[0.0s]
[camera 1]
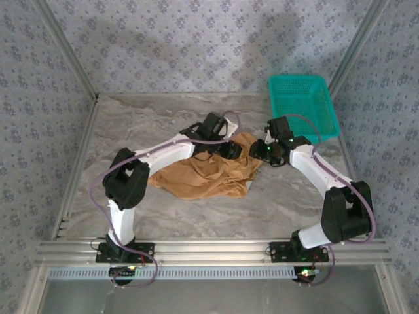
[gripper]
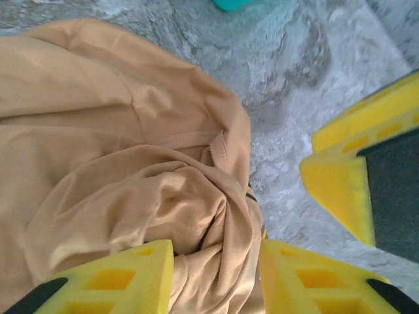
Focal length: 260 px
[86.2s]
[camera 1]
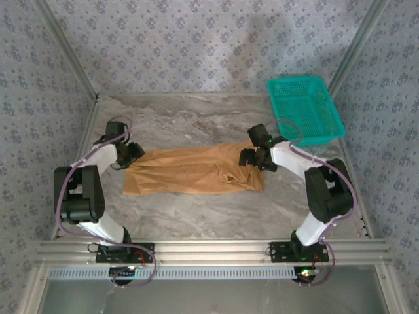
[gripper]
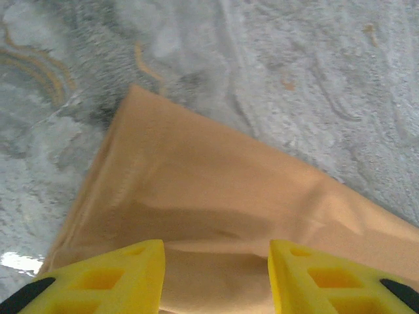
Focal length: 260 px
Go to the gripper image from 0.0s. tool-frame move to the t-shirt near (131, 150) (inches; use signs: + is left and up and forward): (+2.2, +0.1, +3.3)
